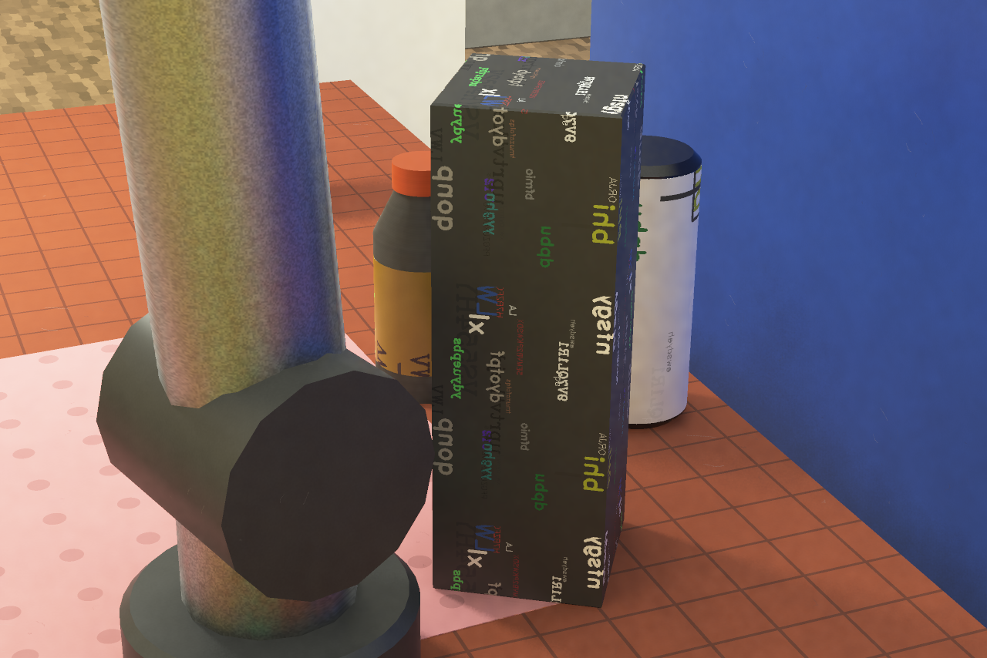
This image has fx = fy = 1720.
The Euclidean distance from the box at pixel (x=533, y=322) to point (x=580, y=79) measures 9.3 centimetres.
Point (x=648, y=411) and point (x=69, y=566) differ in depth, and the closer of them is point (x=69, y=566).
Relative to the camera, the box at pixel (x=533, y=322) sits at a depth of 64.4 centimetres.
